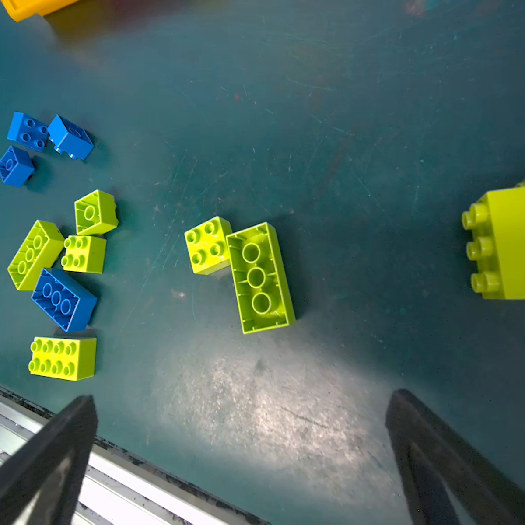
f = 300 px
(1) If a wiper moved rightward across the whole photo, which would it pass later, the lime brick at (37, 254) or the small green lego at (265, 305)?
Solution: the small green lego
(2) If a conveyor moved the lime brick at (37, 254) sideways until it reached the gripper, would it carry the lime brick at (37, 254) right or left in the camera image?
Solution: right
